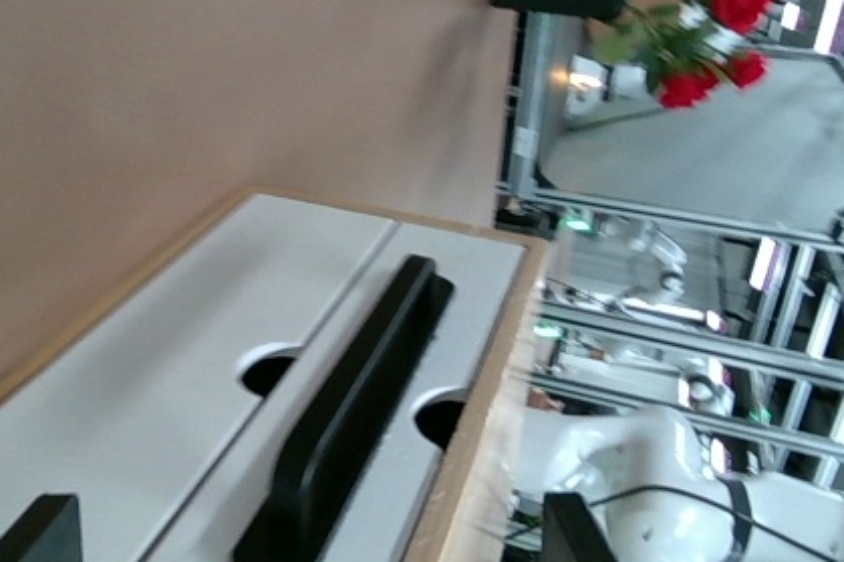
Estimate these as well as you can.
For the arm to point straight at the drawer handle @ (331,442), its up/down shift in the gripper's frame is 1.2 inches down.
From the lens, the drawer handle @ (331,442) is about 11.1 inches away.
